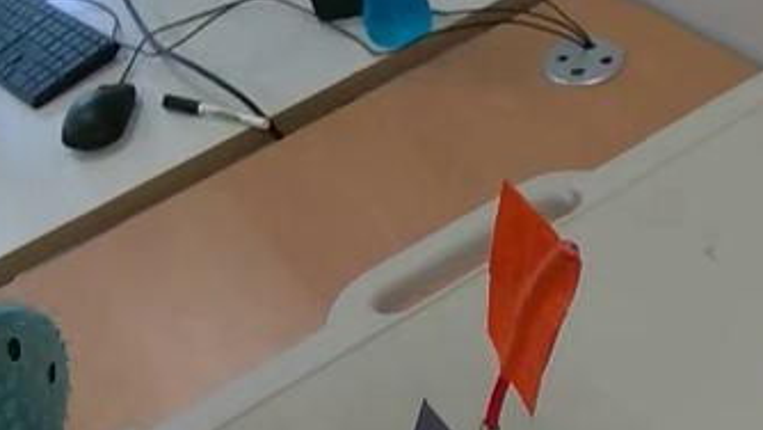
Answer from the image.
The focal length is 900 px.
Give me the direct distance from the blue solution near [396, 5] to the mouse near [97, 120]. Measure in cm. Number only.
Answer: 31.0
To grasp the mouse, what opening width is needed, in cm? Number only.
Answer: 5.9
Camera-to-mouse range, in cm? Number only.
Answer: 85.8
